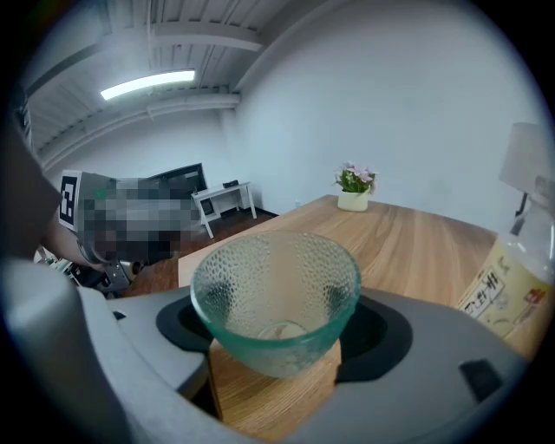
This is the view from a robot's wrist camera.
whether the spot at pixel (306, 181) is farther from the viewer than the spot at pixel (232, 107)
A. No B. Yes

A. No

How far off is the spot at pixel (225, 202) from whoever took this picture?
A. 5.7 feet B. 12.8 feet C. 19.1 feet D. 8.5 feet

D. 8.5 feet

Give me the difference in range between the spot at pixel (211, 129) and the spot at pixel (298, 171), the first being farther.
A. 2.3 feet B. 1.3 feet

A. 2.3 feet

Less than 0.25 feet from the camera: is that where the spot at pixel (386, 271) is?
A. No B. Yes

A. No

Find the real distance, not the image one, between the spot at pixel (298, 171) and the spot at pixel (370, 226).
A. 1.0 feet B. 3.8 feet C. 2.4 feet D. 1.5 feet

B. 3.8 feet

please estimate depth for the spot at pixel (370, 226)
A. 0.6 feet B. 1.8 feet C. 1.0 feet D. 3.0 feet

C. 1.0 feet

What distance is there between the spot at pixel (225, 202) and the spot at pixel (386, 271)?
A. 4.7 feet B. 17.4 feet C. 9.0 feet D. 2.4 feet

C. 9.0 feet

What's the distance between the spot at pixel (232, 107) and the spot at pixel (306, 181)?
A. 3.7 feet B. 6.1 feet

B. 6.1 feet

